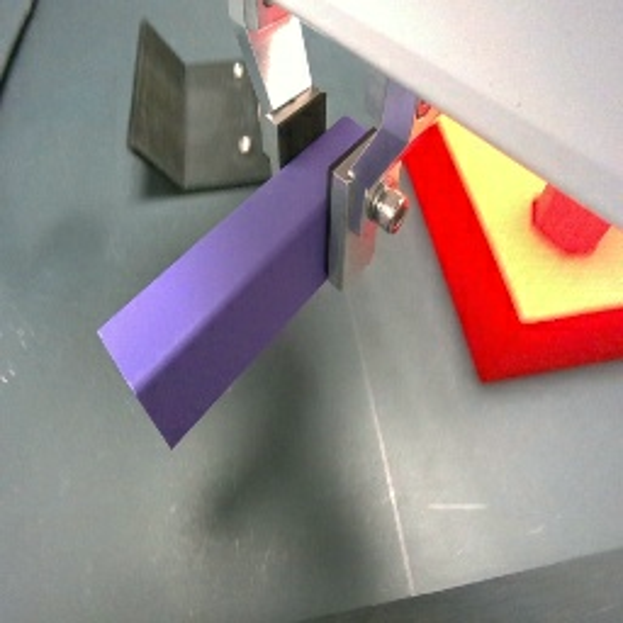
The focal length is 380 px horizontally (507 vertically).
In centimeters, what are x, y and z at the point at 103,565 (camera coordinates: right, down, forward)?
(-9.0, 8.5, 16.8)

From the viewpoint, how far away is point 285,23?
0.137m

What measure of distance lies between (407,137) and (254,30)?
0.201 feet

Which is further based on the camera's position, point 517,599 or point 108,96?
point 108,96

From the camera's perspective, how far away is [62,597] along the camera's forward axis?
0.163 meters

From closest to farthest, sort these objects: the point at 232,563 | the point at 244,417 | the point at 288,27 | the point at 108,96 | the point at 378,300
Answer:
the point at 288,27 < the point at 232,563 < the point at 244,417 < the point at 378,300 < the point at 108,96

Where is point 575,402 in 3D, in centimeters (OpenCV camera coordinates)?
(15.2, 3.8, 21.1)

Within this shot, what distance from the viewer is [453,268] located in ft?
0.764

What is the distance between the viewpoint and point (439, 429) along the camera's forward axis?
0.202 metres

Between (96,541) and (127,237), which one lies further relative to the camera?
(127,237)

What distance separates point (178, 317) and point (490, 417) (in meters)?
0.172

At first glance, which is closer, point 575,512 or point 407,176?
point 575,512

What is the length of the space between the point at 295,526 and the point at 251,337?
0.269ft

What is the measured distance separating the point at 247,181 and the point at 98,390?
5.53 inches

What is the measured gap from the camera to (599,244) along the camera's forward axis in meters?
0.195

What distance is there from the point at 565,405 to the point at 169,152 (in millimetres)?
276

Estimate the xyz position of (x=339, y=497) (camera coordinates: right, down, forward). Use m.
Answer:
(0.017, 0.068, 0.185)

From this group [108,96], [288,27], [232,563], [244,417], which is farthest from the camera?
[108,96]

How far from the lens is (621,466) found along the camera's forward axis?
196mm

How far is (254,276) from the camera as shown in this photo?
12.4 cm

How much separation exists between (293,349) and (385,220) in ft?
0.349

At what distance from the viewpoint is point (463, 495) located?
187 mm

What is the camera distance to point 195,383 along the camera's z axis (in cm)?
12.3
